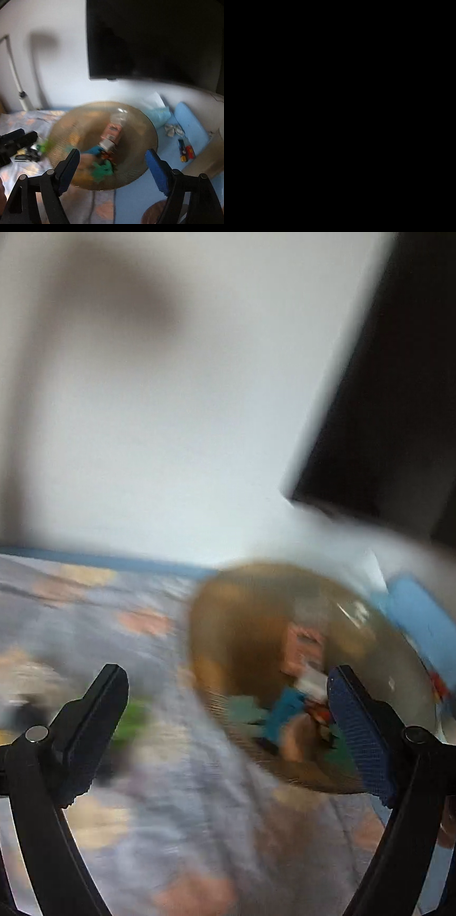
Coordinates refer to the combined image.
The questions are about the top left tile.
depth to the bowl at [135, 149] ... 27.1cm.
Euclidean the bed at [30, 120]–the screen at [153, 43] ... 52.9cm.
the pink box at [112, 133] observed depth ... 30.7cm.
